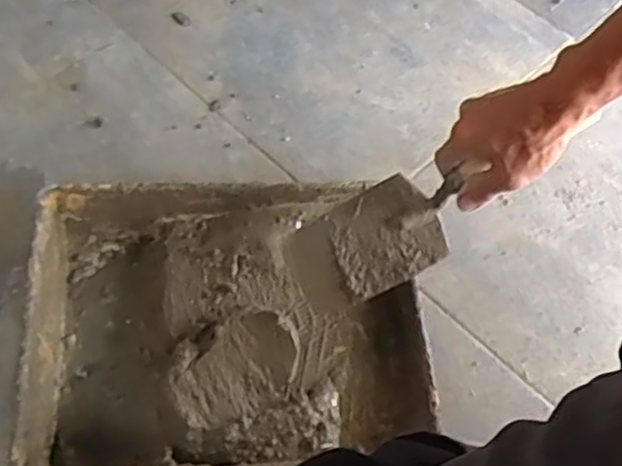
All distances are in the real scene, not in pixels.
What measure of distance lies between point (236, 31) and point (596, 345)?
21.84 inches

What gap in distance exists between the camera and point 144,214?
0.697m

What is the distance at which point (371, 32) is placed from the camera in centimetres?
87.3

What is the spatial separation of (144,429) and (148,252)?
7.26 inches

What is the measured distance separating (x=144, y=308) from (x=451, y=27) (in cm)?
51.8

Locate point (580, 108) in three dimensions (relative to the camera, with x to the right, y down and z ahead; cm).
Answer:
(19.3, -8.9, 50.0)

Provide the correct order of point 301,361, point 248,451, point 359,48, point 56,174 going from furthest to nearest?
point 359,48 > point 56,174 > point 301,361 > point 248,451

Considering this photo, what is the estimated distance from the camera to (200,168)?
76.7cm

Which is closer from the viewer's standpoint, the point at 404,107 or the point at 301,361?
the point at 301,361

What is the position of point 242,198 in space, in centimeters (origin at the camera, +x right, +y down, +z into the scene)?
(-6.8, -3.4, 69.3)

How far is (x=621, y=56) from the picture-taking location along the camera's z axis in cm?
46.5

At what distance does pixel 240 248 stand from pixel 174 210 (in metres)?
0.078

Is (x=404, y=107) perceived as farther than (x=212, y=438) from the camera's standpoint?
Yes

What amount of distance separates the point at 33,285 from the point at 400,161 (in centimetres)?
40.6

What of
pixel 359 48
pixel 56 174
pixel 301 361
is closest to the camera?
pixel 301 361

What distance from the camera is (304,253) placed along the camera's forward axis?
0.621 meters

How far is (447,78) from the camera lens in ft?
2.757

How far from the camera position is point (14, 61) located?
845 mm

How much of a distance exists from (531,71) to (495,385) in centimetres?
40.0

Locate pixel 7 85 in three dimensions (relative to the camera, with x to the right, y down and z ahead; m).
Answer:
(-0.357, -0.174, 0.824)

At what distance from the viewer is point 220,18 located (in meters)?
0.877

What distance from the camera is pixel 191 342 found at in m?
0.629

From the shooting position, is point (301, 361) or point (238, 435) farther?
point (301, 361)
